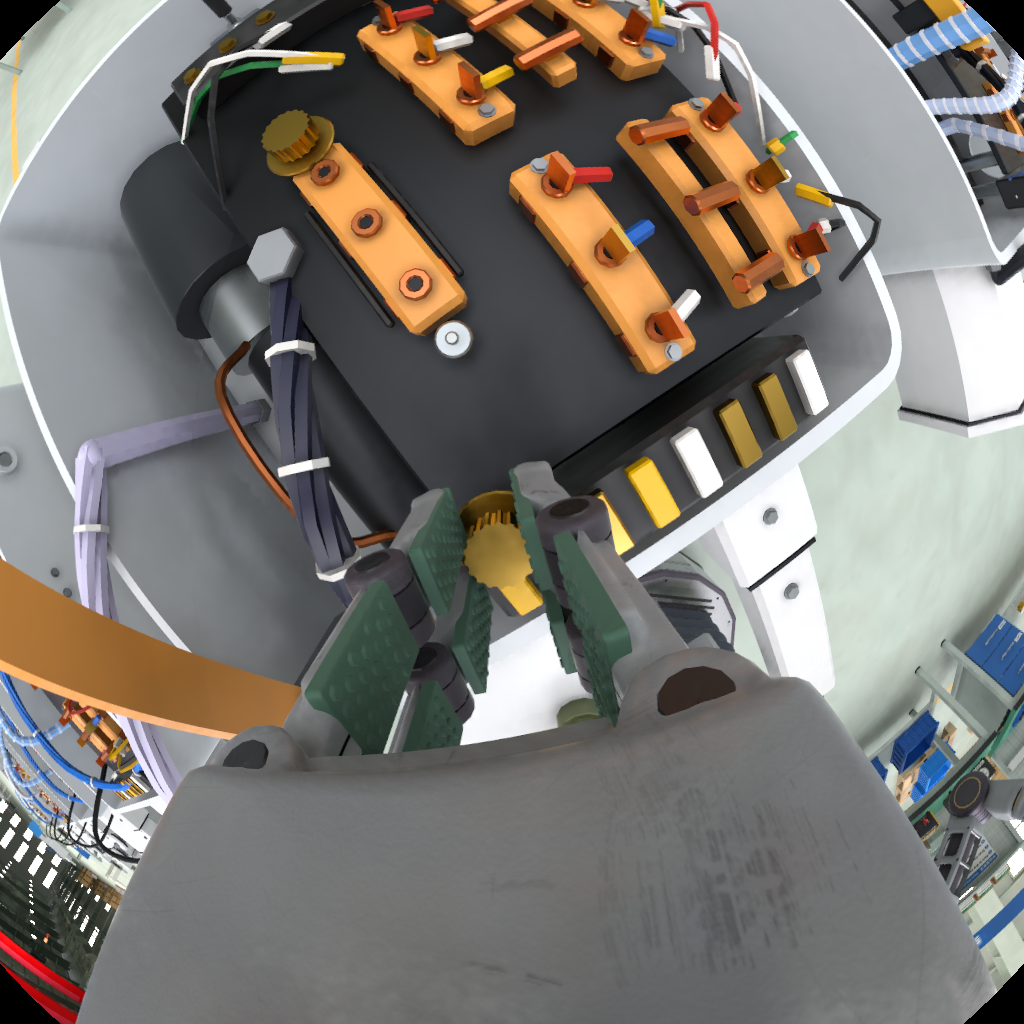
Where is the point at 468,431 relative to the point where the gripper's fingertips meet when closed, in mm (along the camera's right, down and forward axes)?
(-17, -55, 60)

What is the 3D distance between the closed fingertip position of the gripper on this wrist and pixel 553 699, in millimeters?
212

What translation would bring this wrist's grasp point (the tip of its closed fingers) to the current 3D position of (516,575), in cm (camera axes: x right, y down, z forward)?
(0.5, 0.4, 0.8)

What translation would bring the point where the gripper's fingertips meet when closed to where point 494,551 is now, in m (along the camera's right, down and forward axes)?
(-0.002, -0.005, 0.005)

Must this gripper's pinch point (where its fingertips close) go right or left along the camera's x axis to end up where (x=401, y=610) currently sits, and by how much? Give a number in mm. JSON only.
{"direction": "left", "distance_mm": 21}

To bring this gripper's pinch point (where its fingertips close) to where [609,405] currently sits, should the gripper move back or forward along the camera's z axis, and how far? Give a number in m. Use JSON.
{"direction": "forward", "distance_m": 0.058}

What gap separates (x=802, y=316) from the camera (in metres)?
0.236

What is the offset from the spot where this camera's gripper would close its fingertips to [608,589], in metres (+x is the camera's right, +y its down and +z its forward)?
(0.018, -0.006, -0.069)

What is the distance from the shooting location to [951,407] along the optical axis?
304 millimetres

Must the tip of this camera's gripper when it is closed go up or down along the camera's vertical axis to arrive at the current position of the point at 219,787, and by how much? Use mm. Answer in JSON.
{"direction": "down", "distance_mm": 16}

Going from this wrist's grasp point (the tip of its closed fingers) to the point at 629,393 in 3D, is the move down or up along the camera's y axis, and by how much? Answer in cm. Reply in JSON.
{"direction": "up", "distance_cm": 7.3}

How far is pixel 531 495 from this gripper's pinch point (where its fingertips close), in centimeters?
3.4

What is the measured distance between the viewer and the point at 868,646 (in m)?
1.550

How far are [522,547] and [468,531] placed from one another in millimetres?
24

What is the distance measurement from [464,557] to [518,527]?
29 millimetres

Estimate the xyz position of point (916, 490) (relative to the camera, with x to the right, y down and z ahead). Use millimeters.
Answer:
(1902, -101, 1266)

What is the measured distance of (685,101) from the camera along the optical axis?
12.8 centimetres

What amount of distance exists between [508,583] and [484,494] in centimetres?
3.2

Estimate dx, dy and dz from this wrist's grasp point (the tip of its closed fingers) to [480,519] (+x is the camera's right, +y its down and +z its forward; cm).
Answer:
(-0.7, -1.5, 1.3)

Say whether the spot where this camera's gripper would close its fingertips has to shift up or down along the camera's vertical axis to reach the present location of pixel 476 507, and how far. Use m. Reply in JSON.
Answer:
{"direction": "up", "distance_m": 0.019}
